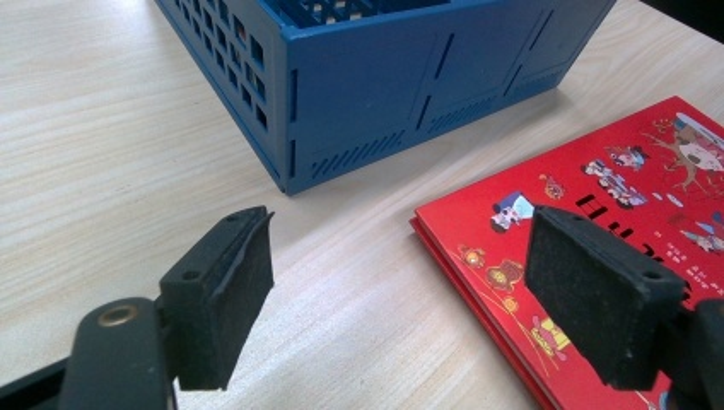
(1) whether the crate located at column 385, row 84 is farther from the viewer than the flat red book located at column 615, row 197
a. Yes b. No
Solution: b
(2) The surface at column 192, row 263 or the surface at column 16, row 137: which one is farther away from the camera?
a. the surface at column 192, row 263 b. the surface at column 16, row 137
Solution: b
(3) What depth does the camera see the surface at column 605, row 207 at?
a. 19.9 centimeters b. 3.7 centimeters c. 6.5 centimeters d. 11.3 centimeters
Solution: a
